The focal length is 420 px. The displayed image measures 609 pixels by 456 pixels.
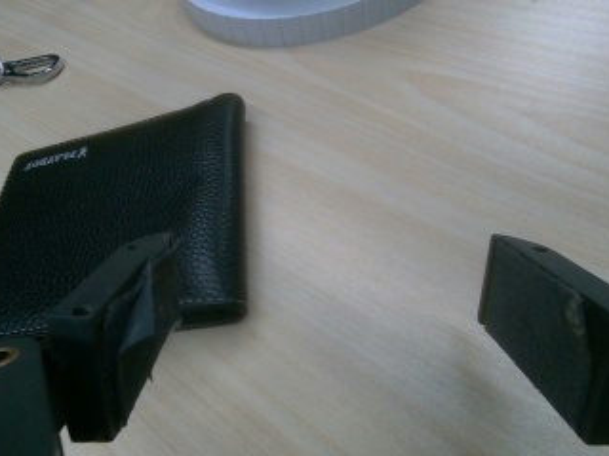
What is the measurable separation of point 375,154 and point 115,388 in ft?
0.424

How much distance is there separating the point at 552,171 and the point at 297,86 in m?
0.112

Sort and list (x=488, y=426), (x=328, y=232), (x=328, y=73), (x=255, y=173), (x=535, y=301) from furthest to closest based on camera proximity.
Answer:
(x=328, y=73), (x=255, y=173), (x=328, y=232), (x=488, y=426), (x=535, y=301)

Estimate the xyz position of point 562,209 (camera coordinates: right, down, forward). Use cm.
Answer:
(8.6, -0.6, 14.1)

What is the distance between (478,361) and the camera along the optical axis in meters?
0.122

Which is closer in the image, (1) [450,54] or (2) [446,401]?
(2) [446,401]

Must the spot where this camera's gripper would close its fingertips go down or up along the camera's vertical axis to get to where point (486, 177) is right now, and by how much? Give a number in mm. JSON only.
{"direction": "up", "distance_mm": 25}

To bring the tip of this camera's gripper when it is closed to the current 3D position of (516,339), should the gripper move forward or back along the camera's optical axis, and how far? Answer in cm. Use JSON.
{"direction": "back", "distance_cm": 2.8}

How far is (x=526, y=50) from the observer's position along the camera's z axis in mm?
179

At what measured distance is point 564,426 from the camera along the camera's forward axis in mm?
111

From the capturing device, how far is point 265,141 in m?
0.181

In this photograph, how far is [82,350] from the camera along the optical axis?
6.1 centimetres

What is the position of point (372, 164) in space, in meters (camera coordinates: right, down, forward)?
(0.026, -0.025, 0.164)

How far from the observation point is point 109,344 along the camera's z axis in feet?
0.210

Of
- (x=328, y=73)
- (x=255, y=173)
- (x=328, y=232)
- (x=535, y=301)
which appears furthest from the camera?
(x=328, y=73)

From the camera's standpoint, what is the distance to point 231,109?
0.579 ft

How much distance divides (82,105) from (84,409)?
0.200m

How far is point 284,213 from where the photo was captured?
0.160 m

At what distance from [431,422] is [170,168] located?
127 millimetres

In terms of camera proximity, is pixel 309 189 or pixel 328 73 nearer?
pixel 309 189

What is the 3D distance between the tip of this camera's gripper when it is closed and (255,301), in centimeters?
4.3

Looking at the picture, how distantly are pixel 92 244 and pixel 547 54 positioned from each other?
0.199 meters

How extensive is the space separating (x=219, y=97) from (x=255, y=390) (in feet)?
0.400

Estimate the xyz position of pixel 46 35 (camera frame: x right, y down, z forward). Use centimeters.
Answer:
(-16.9, -12.7, 26.3)

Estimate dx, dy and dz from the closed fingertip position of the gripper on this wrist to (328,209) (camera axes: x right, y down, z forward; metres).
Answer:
(0.004, -0.013, 0.045)

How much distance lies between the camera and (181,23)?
0.238m

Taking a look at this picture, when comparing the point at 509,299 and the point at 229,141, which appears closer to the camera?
the point at 509,299
